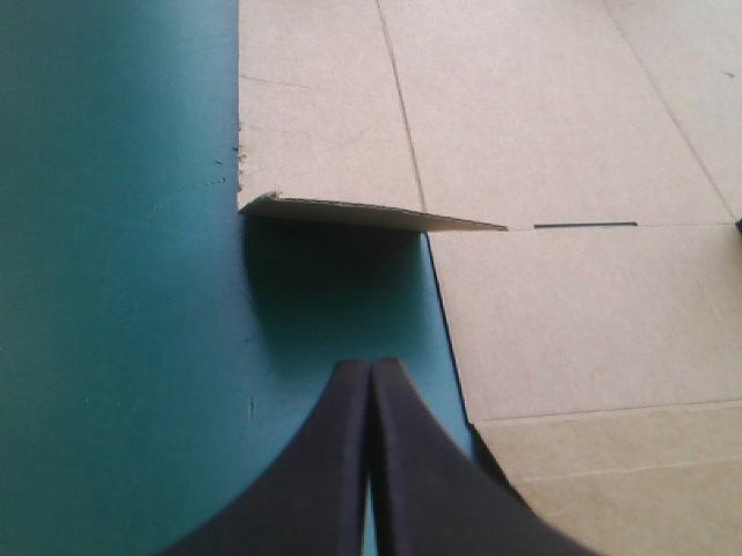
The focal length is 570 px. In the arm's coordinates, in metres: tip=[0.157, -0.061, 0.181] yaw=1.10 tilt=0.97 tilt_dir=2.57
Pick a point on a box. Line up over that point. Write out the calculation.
Box: pixel (523, 152)
Where the gripper would land: (333, 510)
Offset right in the picture ≈ 0.107 m
Offset up in the picture ≈ 0.188 m
Picture right, in the arm's axes = (cos(yaw), sin(yaw)) = (cos(1.10), sin(1.10)) = (0.454, 0.891)
Picture up, in the arm's axes = (-sin(yaw), cos(yaw)) = (-0.891, 0.454)
Move = offset right · picture right + offset up · picture up = 0.107 · (0.454, 0.891) + 0.188 · (-0.891, 0.454) = (-0.119, 0.181) m
New position = tip + move = (0.157, -0.061) + (-0.119, 0.181) = (0.038, 0.120) m
Distance to move = √((-0.119)² + 0.181²) = 0.217 m
Already lined up (within 0.02 m)? 0.217 ≥ 0.02, so no
